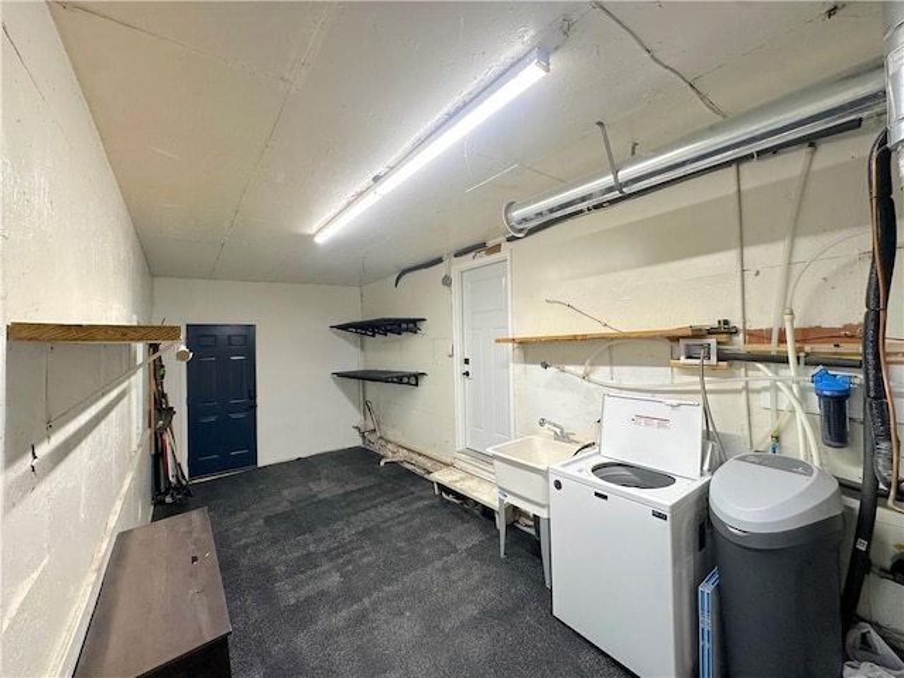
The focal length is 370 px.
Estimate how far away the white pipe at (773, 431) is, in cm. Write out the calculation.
Edge pixels: (787, 403), (764, 449)
Real span ≈ 25.6 cm
Span in the image = √((787 − 764)² + (449 − 403)²) = 51 px
Depth = focal length × real span ÷ span in the image = 370 × 25.6 ÷ 51 = 185.7 cm
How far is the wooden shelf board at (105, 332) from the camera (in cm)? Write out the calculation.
Edge pixels: (6, 331), (182, 335)
Real span ≈ 34.7 cm
Span in the image = √((182 − 6)² + (335 − 331)²) = 176 px
Depth = focal length × real span ÷ span in the image = 370 × 34.7 ÷ 176 = 72.9 cm
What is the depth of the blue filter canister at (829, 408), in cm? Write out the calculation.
Edge pixels: (829, 370), (829, 447)
Real span ≈ 32.7 cm
Span in the image = 447 − 370 = 77 px
Depth = focal length × real span ÷ span in the image = 370 × 32.7 ÷ 77 = 157.1 cm
